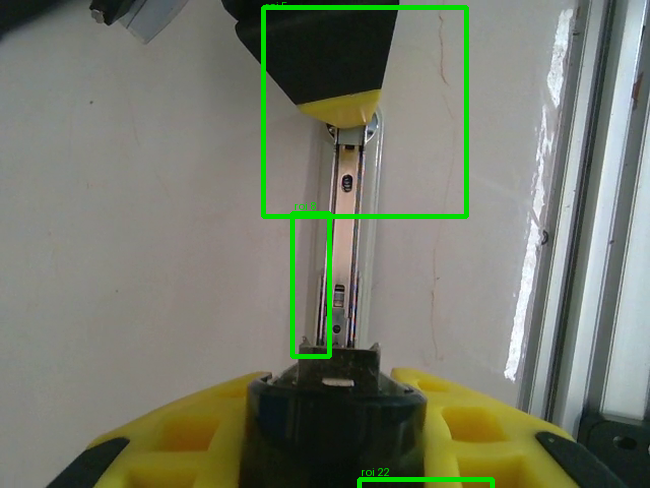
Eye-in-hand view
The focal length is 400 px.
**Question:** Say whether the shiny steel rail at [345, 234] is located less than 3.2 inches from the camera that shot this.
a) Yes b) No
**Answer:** b

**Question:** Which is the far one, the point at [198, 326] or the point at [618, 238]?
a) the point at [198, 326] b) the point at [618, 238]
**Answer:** a

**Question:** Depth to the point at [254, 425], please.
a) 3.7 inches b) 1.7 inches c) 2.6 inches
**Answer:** c

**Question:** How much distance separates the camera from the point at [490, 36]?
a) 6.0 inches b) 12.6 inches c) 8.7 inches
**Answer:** c

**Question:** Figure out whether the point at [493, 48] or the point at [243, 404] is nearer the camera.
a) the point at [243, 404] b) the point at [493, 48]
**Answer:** a

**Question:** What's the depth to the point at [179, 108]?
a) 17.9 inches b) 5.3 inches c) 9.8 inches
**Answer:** c

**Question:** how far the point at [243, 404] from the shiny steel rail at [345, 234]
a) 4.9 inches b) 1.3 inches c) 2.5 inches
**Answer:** a

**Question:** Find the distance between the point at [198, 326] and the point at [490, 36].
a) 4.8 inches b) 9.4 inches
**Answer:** b

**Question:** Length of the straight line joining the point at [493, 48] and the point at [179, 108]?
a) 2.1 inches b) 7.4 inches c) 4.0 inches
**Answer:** b

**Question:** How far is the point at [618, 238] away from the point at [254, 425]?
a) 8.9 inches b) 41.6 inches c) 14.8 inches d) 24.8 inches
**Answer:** a

